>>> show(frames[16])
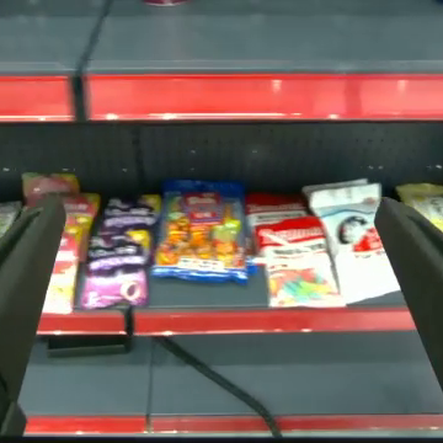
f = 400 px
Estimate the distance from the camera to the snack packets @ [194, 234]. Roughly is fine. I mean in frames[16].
73 cm
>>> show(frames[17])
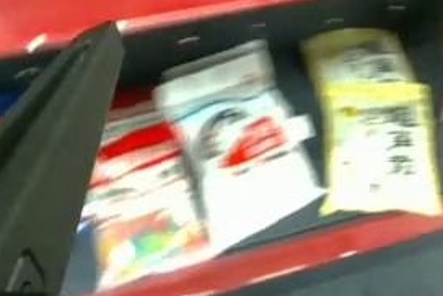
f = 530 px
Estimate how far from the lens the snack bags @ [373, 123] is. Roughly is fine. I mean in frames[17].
69 cm
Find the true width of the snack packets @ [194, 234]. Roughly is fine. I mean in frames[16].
15 cm
